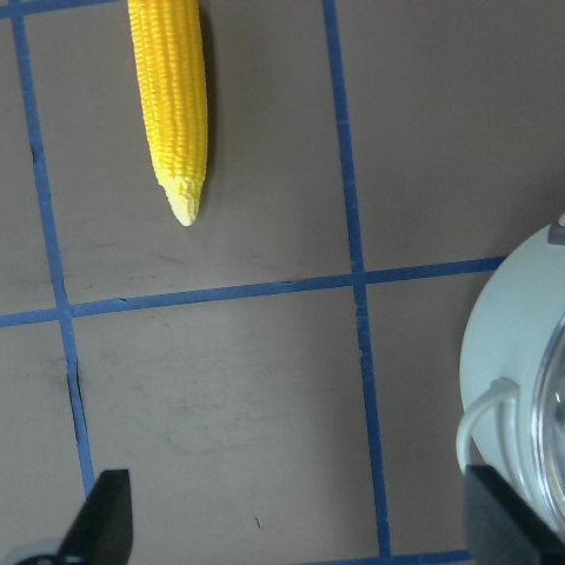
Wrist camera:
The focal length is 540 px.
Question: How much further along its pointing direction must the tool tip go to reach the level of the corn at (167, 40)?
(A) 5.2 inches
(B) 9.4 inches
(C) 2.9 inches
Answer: B

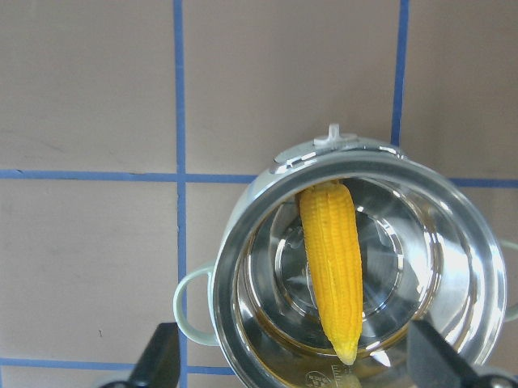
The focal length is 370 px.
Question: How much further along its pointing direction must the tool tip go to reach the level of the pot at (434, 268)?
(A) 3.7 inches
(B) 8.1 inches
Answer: B

